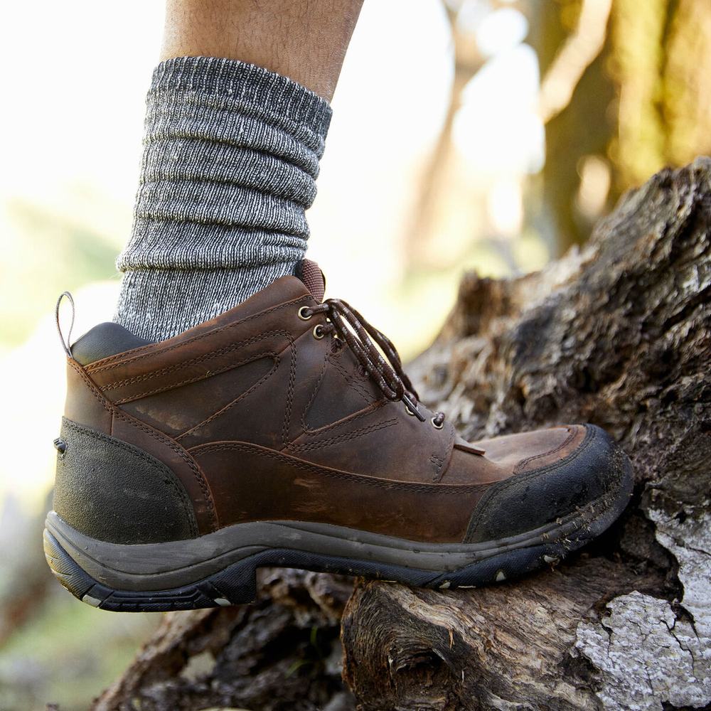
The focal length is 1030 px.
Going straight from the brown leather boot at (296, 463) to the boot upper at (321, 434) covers 20 mm.
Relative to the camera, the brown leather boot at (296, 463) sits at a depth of 526 mm.
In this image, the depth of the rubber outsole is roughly 529 mm.
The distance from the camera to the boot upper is 530 mm.
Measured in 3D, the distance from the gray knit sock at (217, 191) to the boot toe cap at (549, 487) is 234 mm.
